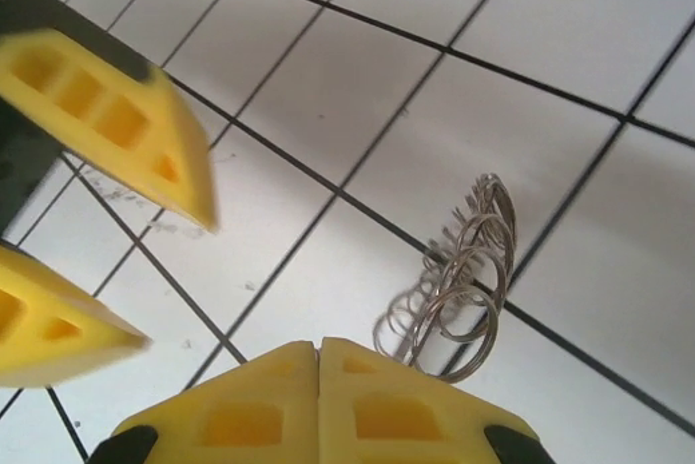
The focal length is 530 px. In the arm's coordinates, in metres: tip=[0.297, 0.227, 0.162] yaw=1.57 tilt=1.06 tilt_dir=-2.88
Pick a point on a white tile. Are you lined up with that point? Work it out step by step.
White tile: at (584, 16)
Going straight down, the gripper lands at: (475, 435)
Offset right in the picture ~ 0.088 m
Offset up in the picture ~ 0.187 m
Picture right, in the arm's axes = (cos(yaw), sin(yaw)) = (cos(1.57), sin(1.57)) = (0.001, 1.000)
Picture up, in the arm's axes = (-sin(yaw), cos(yaw)) = (-1.000, 0.001)
Move = offset right * picture right + offset up * picture up = 0.088 * (0.001, 1.000) + 0.187 * (-1.000, 0.001) = (-0.187, 0.088) m
Goal = tip + move = (0.297, 0.227) + (-0.187, 0.088) = (0.110, 0.315) m
Distance to move = sqrt((-0.187)**2 + 0.088**2) = 0.207 m
Lined up (within 0.02 m)? 0.207 >= 0.02, so no
